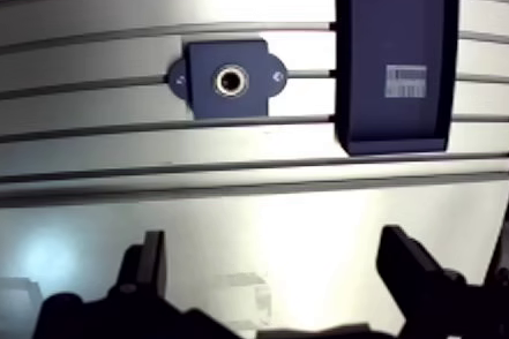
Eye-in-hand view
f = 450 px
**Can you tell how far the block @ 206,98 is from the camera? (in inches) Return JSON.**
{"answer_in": 16.6}

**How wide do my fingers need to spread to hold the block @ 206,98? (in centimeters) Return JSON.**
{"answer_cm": 7.6}

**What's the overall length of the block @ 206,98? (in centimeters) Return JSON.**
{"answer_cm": 11.7}

